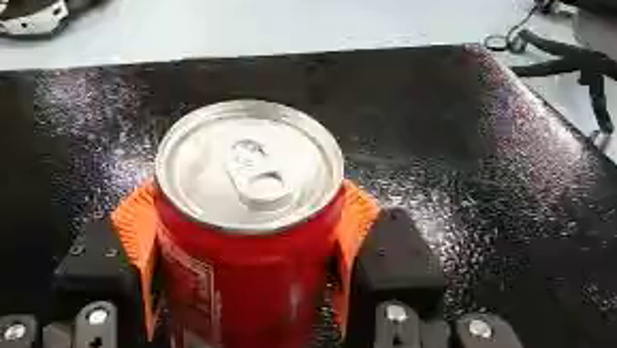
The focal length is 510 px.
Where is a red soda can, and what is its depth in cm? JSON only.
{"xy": [248, 265], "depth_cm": 13.5}
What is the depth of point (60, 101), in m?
0.345
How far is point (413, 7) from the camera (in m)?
2.377
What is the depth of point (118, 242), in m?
0.150
